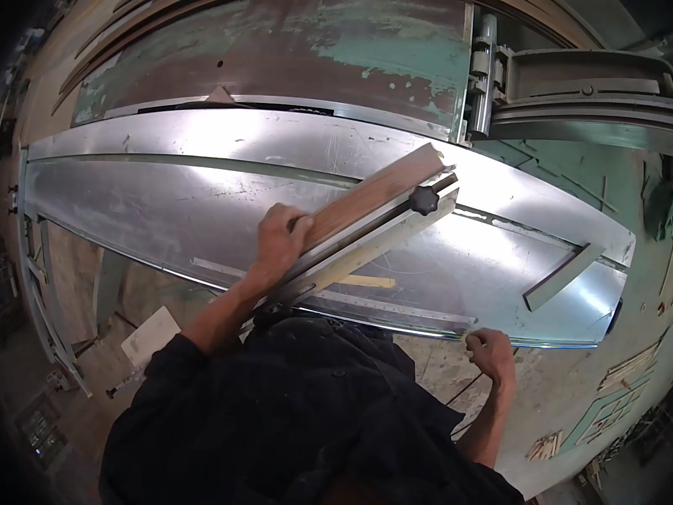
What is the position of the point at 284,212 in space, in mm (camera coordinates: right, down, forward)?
(-90, -68, 441)

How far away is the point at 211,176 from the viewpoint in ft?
1.64

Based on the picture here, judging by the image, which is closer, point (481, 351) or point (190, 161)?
point (481, 351)

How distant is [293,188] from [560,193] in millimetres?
590

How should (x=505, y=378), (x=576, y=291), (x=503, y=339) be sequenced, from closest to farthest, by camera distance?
(x=505, y=378) < (x=503, y=339) < (x=576, y=291)

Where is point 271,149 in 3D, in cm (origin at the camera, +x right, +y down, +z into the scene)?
(-13.1, -20.1, 47.2)

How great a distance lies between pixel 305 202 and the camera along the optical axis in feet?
1.59

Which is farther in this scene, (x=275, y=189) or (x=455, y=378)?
(x=455, y=378)

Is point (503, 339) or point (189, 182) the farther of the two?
point (189, 182)

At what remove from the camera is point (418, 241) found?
479 millimetres

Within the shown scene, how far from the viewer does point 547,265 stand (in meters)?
0.47

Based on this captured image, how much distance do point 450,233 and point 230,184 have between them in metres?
0.46

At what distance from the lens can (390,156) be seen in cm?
45.2

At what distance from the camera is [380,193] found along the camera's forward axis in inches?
17.90

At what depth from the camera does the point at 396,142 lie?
0.45 m

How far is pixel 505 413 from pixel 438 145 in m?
0.52

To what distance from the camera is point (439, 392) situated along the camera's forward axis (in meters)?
1.60

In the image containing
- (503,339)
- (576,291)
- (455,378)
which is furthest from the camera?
(455,378)

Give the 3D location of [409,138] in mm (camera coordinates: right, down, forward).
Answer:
(135, -215, 442)

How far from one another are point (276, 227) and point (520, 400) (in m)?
2.38

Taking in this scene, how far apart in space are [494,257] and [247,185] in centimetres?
53.3

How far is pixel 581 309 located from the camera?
0.46 metres

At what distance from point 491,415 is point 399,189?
1.498 feet
